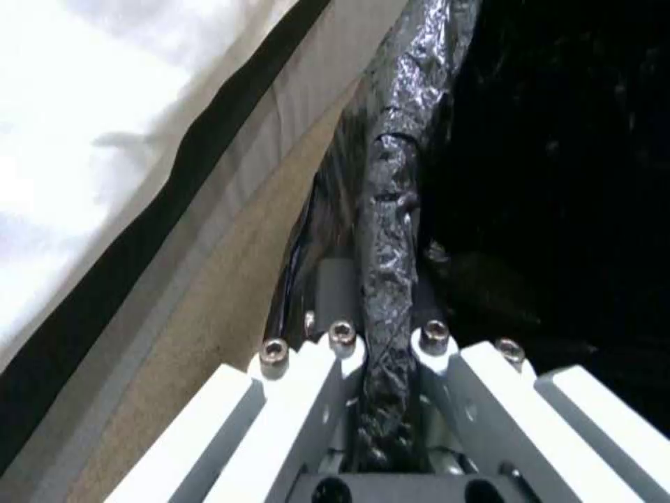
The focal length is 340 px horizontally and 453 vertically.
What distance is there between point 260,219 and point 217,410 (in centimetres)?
54.1

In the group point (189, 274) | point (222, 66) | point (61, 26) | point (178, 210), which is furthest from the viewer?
point (189, 274)

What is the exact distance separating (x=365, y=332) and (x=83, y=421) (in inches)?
18.51

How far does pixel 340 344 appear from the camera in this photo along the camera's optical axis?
8.5 centimetres

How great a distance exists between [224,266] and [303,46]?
0.303 metres

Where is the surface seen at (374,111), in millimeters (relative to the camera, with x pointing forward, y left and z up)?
(102, -12, 31)

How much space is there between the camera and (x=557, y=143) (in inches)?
7.67

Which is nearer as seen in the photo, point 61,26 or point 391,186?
point 391,186

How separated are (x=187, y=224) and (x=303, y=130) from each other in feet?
0.901

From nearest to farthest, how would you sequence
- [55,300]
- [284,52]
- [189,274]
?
[55,300] → [284,52] → [189,274]

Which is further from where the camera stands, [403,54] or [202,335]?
[202,335]

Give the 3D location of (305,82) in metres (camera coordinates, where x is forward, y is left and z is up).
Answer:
(0.608, 0.052, 0.226)

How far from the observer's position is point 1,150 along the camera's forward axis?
143 mm

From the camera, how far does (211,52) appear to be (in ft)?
0.802

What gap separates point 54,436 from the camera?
37.6cm

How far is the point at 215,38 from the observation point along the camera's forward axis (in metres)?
0.245

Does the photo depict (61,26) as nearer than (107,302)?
Yes

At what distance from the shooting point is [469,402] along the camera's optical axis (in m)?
0.073

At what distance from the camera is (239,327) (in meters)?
0.511

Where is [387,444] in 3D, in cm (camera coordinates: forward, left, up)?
(8.0, -1.3, -3.4)

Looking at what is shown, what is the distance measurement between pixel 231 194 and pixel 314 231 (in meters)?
0.455

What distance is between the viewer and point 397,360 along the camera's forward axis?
8.3 centimetres
